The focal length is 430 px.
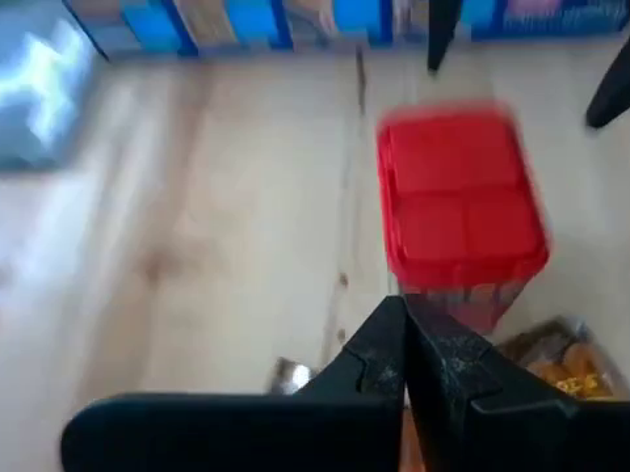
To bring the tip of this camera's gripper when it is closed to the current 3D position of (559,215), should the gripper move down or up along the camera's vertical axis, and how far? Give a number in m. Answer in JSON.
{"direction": "up", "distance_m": 0.030}

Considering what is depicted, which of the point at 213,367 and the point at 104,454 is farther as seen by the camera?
the point at 213,367

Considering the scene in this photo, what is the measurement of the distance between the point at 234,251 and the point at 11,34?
25.4 cm

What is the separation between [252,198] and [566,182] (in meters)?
0.17

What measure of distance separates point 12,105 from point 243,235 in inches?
7.41

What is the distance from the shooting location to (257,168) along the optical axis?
246 mm

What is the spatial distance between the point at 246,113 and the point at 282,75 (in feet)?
0.12

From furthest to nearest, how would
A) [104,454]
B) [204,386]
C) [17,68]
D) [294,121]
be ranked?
[17,68]
[294,121]
[204,386]
[104,454]

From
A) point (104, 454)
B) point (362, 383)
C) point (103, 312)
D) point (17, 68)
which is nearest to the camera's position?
point (104, 454)

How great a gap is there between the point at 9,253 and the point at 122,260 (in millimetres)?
66

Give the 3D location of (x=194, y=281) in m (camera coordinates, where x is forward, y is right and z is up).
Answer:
(0.218, -0.059, -0.023)

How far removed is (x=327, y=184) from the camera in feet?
0.77

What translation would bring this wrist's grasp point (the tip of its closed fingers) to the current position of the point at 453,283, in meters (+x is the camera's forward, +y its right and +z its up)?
(0.010, 0.018, 0.006)

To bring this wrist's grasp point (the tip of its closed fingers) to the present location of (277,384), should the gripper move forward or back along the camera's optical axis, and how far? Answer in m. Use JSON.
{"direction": "forward", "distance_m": 0.079}

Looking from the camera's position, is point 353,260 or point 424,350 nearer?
point 424,350

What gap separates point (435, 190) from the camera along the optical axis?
0.418 feet

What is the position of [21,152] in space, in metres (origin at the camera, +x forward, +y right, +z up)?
(0.271, -0.174, 0.050)

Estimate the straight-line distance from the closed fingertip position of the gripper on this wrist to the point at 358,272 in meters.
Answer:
0.10

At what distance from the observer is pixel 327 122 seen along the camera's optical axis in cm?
25.5

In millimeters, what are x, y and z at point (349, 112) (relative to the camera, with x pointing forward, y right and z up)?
(256, 21, 75)

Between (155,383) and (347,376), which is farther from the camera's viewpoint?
(155,383)

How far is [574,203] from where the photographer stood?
0.20m

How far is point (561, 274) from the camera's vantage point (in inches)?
7.39

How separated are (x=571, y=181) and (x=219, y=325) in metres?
0.19

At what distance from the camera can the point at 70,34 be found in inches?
12.25

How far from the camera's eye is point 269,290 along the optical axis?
20.9 centimetres

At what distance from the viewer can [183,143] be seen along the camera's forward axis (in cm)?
26.5
